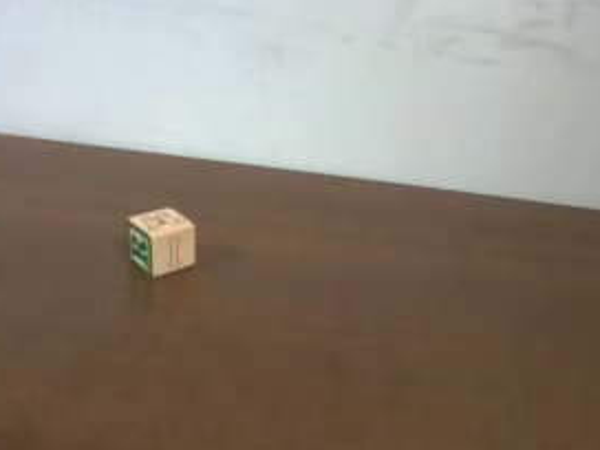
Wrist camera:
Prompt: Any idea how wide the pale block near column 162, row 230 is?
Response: 40 millimetres.

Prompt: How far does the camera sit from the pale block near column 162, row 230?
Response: 440 millimetres.

